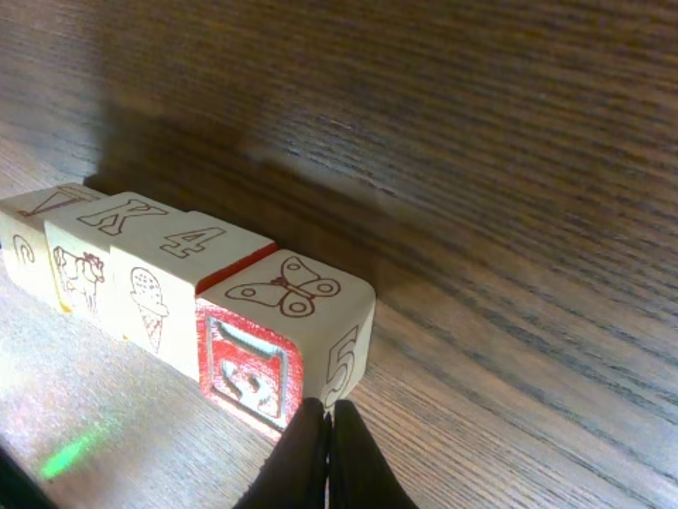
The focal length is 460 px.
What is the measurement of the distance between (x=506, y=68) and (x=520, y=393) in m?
0.066

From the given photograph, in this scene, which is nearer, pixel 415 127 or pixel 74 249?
pixel 415 127

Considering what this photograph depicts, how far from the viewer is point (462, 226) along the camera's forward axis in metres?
0.094

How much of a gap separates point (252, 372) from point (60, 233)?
0.070 m

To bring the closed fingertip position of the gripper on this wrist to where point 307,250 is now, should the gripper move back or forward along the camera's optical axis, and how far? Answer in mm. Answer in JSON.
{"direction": "forward", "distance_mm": 23}

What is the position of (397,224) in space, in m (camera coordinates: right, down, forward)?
(0.013, -0.007, 0.101)

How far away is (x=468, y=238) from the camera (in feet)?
0.309

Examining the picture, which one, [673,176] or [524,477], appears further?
[524,477]

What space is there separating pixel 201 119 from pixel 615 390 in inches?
4.50

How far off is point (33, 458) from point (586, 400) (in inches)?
14.77

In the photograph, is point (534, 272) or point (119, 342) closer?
point (534, 272)

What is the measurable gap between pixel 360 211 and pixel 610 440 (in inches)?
2.74

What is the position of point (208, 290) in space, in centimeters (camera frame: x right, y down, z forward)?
(-2.9, 0.8, 10.1)

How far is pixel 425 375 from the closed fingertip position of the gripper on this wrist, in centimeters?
3.0

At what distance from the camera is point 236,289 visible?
102 mm

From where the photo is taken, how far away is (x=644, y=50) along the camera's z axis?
69 millimetres

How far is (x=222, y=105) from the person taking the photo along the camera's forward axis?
0.380 ft

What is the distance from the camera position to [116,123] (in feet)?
0.462

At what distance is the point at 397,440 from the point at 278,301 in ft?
0.181

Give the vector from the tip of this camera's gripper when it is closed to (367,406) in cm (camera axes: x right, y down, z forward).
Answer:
(1.1, 0.7, 3.1)

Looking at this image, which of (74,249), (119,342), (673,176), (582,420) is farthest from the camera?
(119,342)

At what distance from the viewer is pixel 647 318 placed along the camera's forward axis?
0.269ft

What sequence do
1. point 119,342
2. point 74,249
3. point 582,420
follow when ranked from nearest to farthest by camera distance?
1. point 582,420
2. point 74,249
3. point 119,342

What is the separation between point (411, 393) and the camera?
0.382 ft

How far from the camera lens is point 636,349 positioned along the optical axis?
85 millimetres

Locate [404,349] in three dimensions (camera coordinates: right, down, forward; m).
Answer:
(0.016, 0.023, 0.113)

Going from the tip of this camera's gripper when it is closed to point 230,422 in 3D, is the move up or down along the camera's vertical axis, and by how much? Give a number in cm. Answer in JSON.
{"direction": "down", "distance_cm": 2.7}
